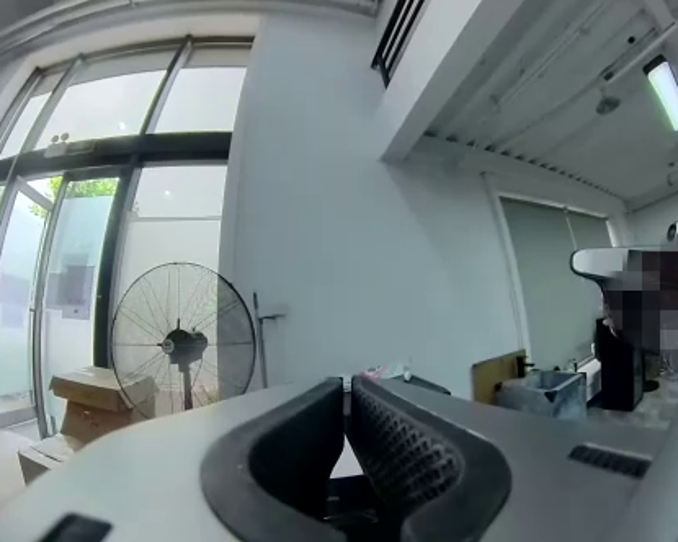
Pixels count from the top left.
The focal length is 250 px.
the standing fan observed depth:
3.7 feet
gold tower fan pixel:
No gold tower fan visible
